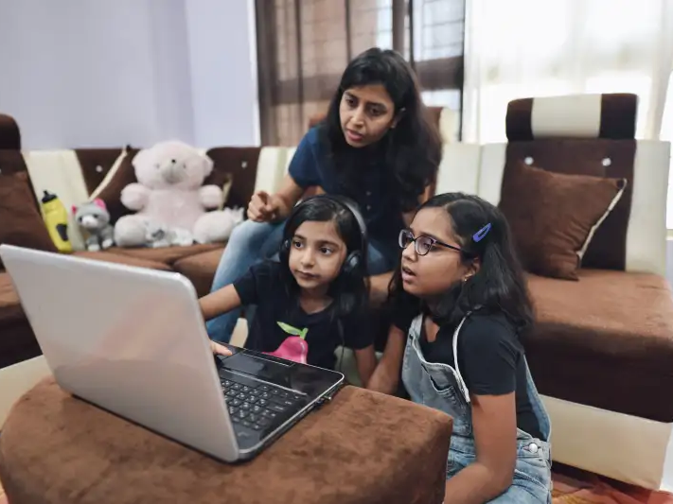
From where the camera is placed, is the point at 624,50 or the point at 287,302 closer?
the point at 287,302

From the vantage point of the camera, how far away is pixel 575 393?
119 cm

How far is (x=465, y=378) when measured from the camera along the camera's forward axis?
34.6 inches

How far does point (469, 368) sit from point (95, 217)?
1.73 meters

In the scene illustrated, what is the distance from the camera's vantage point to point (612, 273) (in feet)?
5.14

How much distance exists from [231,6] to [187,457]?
9.50 feet

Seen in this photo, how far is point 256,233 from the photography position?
4.75 feet

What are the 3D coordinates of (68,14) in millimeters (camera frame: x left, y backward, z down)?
(1274, -2468, -1130)

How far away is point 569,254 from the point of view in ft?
4.93

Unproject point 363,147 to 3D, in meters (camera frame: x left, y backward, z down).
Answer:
(-0.07, -1.42, -0.29)

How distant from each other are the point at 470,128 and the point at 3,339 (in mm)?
1874

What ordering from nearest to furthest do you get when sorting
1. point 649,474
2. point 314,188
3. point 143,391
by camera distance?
point 143,391 → point 649,474 → point 314,188

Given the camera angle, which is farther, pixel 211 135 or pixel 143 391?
pixel 211 135

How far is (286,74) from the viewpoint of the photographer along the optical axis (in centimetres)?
278

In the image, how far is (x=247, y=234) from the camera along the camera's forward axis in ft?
4.74

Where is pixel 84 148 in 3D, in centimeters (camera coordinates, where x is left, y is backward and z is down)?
(115, -237, -47)

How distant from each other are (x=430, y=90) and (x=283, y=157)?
0.73 metres

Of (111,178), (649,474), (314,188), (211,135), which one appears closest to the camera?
(649,474)

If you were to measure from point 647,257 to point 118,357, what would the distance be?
62.0 inches

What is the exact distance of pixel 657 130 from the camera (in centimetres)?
186

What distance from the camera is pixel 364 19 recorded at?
2.45m

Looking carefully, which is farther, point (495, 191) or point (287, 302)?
point (495, 191)

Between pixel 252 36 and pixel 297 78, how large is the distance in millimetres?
427
